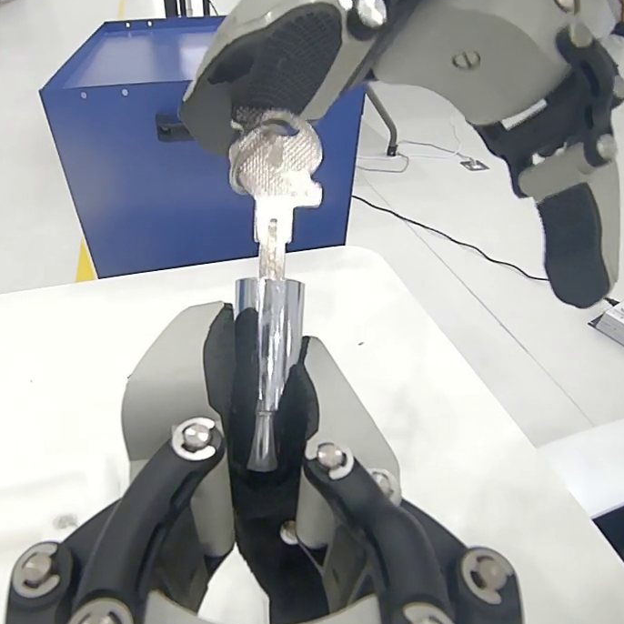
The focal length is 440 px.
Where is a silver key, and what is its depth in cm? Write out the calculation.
Position in the image: (276, 159)
Edge pixels: (276, 111), (276, 278)
Span in the image = 278 − 111 = 167 px
Real span ≈ 4.8 cm
Distance = focal length × real span / span in the image = 440 × 4.8 / 167 = 12.6 cm
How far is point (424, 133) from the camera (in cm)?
274.1
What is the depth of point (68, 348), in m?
0.493
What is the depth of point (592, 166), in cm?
13.0
